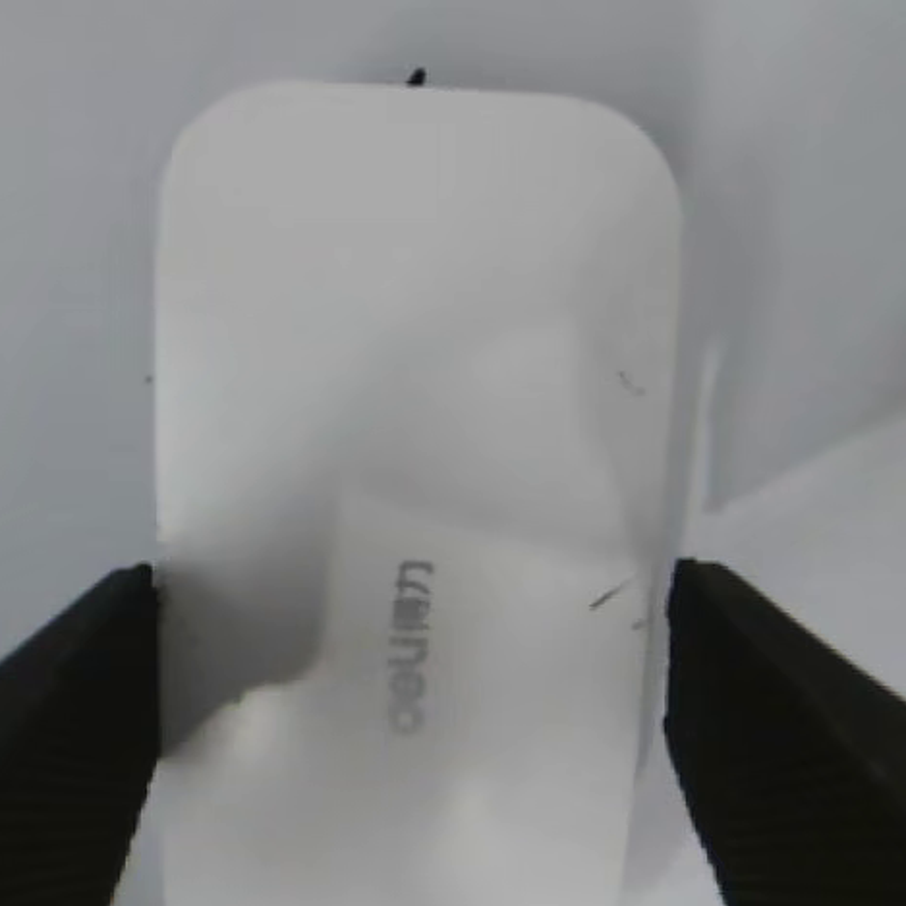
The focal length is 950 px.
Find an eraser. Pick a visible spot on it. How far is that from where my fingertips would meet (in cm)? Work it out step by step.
Where the fingertips would meet: pixel (414, 627), depth ≈ 12.1 cm
Eraser: pixel (410, 387), depth ≈ 11.0 cm
Forward = object depth - fingertip depth = 11.0 - 12.1 = -1.1 cm
Right of the fingertips ≈ 0.0 cm
Down from the fingertips ≈ -3.0 cm
Distance = √(forward² + right² + down²) = √((-1.1)² + 0.0² + (-3.0)²) = 3.2 cm
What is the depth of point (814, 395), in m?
0.144
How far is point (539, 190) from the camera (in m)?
0.108
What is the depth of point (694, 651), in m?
0.110
